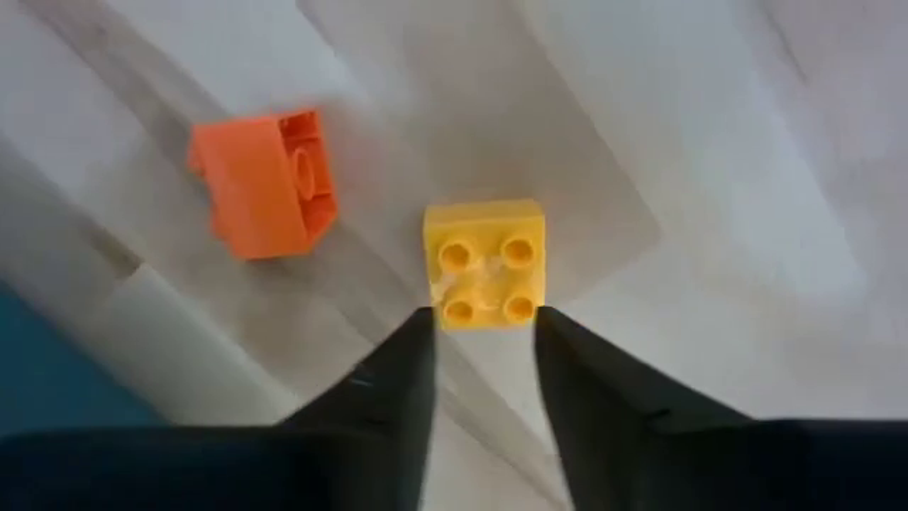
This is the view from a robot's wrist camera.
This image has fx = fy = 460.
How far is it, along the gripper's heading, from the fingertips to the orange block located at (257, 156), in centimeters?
0.9
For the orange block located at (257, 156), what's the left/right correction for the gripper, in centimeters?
left 5.4
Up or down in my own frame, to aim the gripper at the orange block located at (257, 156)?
up
